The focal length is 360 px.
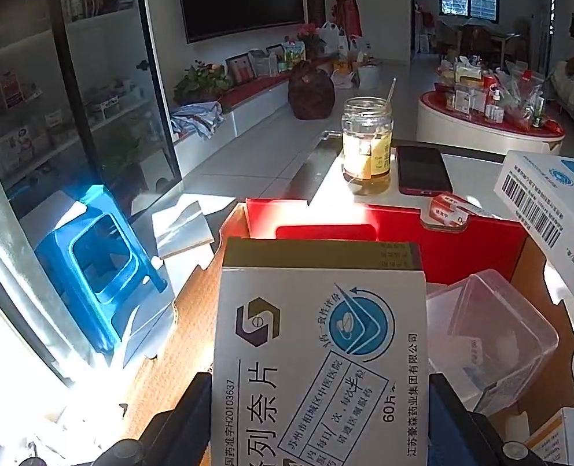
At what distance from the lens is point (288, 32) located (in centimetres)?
301.3

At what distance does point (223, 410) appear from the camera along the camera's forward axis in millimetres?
94

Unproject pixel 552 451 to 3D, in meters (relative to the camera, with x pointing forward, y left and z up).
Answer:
(0.109, -0.126, -0.100)

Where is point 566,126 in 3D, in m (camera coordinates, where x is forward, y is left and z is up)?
(2.349, -2.427, 1.068)

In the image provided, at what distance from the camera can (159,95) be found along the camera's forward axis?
1.455 metres

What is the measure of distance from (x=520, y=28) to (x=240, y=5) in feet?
17.567

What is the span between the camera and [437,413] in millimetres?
84

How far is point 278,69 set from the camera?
2.696 m

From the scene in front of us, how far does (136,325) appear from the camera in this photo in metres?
1.017

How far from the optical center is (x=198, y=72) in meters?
1.875

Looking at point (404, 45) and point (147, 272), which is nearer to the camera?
point (147, 272)

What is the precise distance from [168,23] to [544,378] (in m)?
2.073

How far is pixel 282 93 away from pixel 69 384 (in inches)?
94.48

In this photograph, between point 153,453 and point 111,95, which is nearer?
point 153,453

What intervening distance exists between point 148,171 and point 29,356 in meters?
1.016

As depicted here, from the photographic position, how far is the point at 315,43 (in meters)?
3.159

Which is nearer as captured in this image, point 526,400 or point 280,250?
point 280,250
